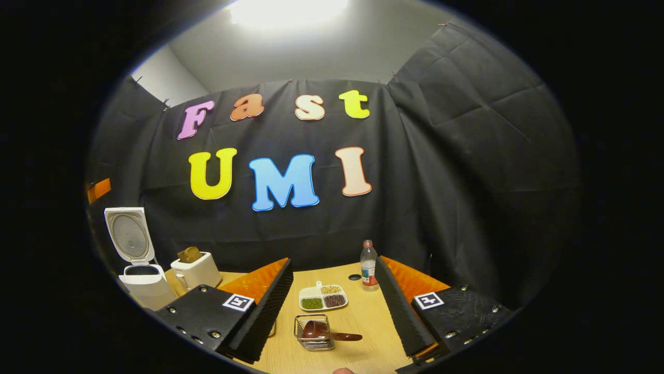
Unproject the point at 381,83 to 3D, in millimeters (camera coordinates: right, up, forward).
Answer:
(379, 966, 1041)

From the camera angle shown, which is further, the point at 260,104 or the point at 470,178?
the point at 260,104

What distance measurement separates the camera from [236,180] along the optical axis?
30.86 inches

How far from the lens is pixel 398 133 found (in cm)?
92.4

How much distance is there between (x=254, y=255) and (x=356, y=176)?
2.435 ft

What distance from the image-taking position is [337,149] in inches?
35.47

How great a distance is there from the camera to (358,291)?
48.1 centimetres

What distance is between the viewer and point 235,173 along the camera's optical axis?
2.579ft

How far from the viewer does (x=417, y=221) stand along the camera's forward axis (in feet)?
2.681

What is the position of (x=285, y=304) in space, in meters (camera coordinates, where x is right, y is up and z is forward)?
(-0.162, -0.436, 0.420)

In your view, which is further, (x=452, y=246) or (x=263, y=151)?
(x=263, y=151)

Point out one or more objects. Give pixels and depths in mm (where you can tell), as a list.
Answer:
- plastic bottle (368, 265): 483 mm
- wooden table (363, 321)
- white toaster (194, 270)
- wire chopstick holder (312, 337)

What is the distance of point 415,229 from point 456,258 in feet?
0.999

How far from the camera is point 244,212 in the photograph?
30.61 inches

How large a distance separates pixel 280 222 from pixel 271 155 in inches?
15.98

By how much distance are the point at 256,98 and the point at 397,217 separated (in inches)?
47.28

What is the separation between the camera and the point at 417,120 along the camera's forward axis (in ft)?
2.650

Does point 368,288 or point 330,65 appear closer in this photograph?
point 368,288
